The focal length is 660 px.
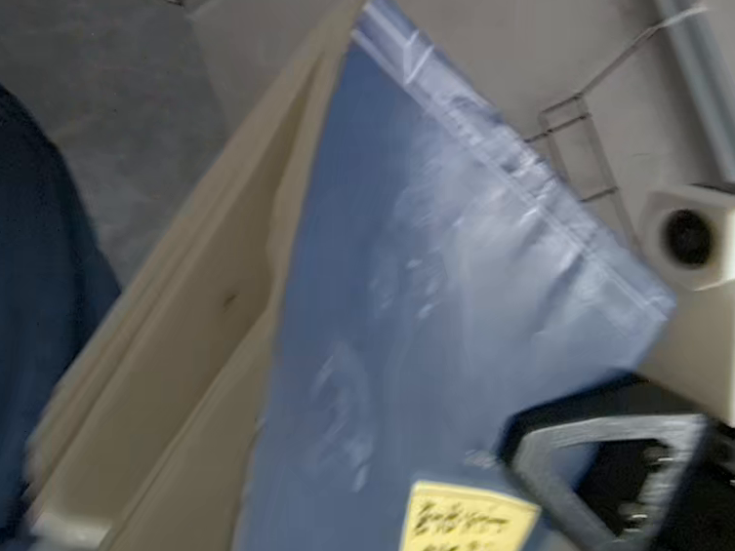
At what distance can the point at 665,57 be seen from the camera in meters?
0.669

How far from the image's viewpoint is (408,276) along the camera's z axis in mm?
148

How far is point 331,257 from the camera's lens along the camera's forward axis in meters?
0.128

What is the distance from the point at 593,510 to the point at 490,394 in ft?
0.228

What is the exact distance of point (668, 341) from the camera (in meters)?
0.239

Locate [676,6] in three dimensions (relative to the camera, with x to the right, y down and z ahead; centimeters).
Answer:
(28.4, -23.9, 65.2)

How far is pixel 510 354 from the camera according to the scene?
0.625 ft

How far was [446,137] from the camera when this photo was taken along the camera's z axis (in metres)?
0.144

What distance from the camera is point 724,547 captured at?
0.236 metres

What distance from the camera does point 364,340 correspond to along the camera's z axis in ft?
0.461

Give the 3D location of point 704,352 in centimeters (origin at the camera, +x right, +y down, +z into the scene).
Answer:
(10.8, 2.3, 23.4)

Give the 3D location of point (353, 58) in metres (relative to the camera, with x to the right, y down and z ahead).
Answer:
(-0.003, -0.038, 0.121)

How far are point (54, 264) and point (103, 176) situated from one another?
20.9 cm

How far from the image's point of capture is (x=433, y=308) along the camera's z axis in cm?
16.0

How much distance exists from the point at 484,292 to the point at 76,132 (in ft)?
1.649

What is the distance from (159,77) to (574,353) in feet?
2.031

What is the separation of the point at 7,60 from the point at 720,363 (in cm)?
53.6
